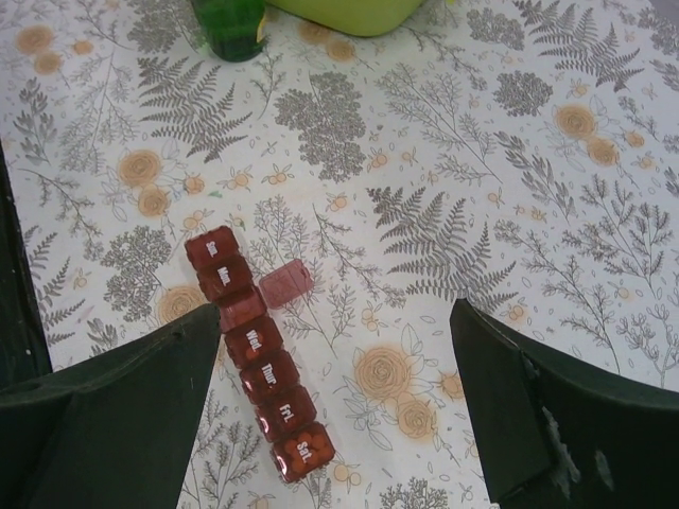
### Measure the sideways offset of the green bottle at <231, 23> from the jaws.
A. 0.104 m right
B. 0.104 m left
B

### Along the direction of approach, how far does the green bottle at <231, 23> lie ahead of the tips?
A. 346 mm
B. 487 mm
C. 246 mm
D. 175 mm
A

